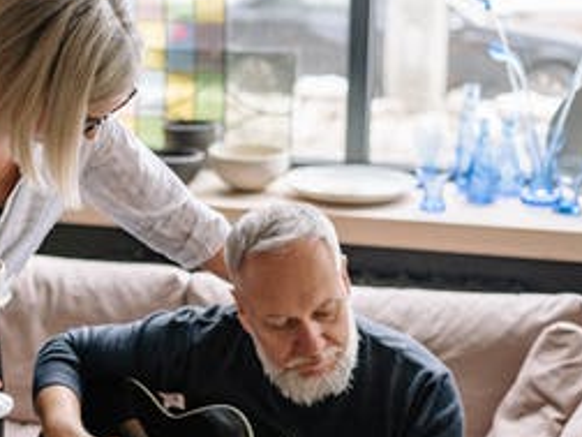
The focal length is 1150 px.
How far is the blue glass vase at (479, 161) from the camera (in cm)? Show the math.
Opposite edges: (489, 118), (478, 204)
Physical size ~ 23.4 cm
Size in the image = sqrt((489 - 478)**2 + (204 - 118)**2) = 87 px
Distance from the camera = focal length * physical size / size in the image = 1150 * 23.4 / 87 = 309.3 cm
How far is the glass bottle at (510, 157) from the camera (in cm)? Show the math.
Opposite edges: (510, 116), (511, 197)
Physical size ~ 22.1 cm
Size in the image = sqrt((511 - 510)**2 + (197 - 116)**2) = 81 px
Distance from the camera = focal length * physical size / size in the image = 1150 * 22.1 / 81 = 313.8 cm
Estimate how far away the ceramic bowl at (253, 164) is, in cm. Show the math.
Opposite edges: (208, 164), (288, 164)
Physical size ~ 22.1 cm
Size in the image = 288 - 208 = 80 px
Distance from the camera = focal length * physical size / size in the image = 1150 * 22.1 / 80 = 317.7 cm
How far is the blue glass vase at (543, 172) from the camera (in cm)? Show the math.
Opposite edges: (537, 144), (537, 206)
Physical size ~ 16.5 cm
Size in the image = 206 - 144 = 62 px
Distance from the camera = focal length * physical size / size in the image = 1150 * 16.5 / 62 = 306.0 cm
